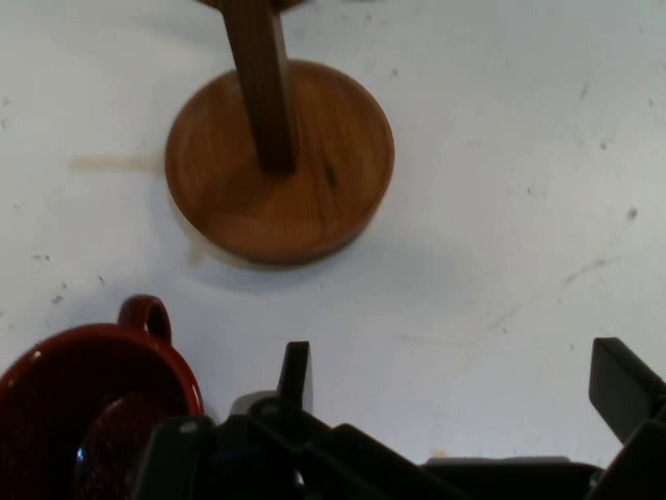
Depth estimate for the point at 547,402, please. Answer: 13.7 in
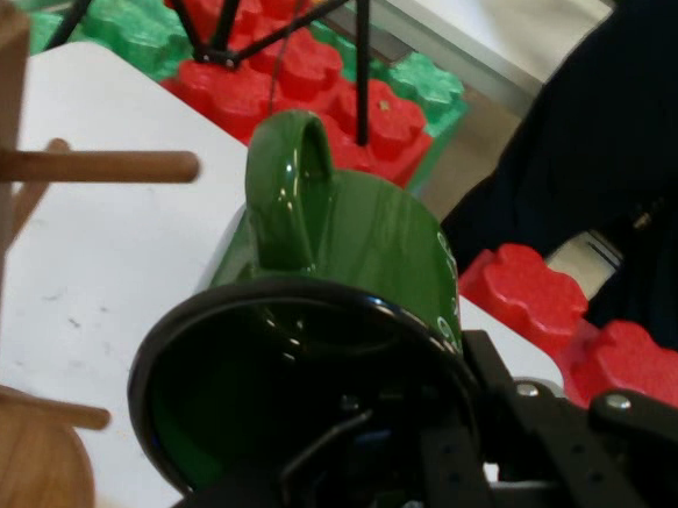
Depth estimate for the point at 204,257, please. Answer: 23.5 in
